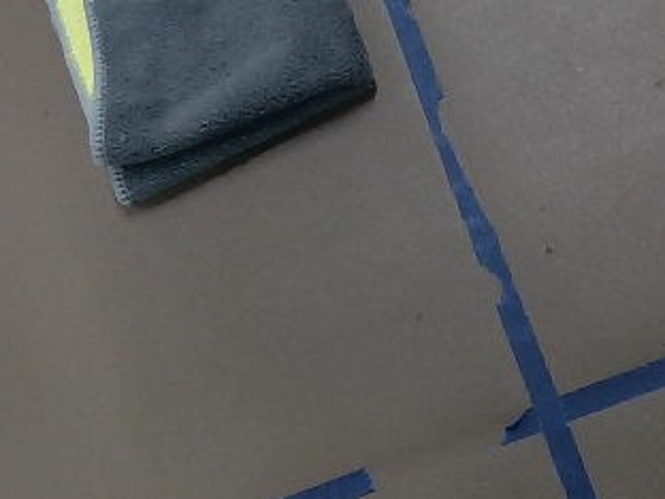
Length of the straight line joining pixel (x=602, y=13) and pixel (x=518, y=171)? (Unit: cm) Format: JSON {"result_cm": 6.9}
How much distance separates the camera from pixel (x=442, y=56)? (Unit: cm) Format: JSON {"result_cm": 40.2}
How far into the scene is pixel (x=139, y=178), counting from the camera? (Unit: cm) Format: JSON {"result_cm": 42.3}
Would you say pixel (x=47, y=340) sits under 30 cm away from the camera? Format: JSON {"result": false}
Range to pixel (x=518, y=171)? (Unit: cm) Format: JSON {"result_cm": 37.9}
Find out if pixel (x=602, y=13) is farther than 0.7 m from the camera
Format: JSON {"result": false}
